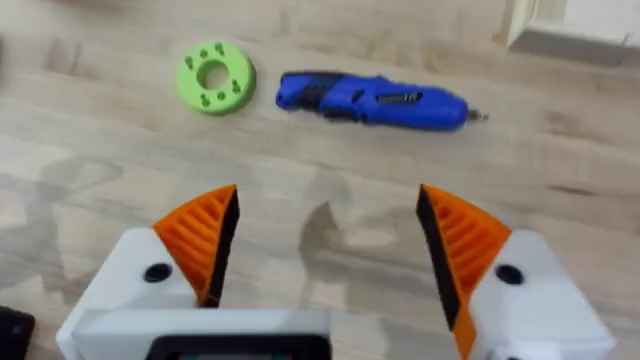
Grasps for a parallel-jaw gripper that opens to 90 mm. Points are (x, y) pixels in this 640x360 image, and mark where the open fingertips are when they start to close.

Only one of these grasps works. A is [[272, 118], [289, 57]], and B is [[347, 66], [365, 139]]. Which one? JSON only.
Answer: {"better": "B", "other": "off_balance"}

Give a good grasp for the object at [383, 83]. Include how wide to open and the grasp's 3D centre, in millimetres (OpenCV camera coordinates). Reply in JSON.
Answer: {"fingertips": [[364, 133], [375, 70]], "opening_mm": 73, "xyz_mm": [51, -82, 409]}

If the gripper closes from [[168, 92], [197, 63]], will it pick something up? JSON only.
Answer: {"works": false, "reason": "finger_hits_object"}

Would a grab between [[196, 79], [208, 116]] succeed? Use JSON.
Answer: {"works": false, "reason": "finger_hits_object"}

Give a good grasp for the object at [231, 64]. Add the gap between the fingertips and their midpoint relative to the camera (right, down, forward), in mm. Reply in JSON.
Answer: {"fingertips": [[187, 112], [217, 83]], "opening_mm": 50, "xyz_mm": [-146, -92, 437]}

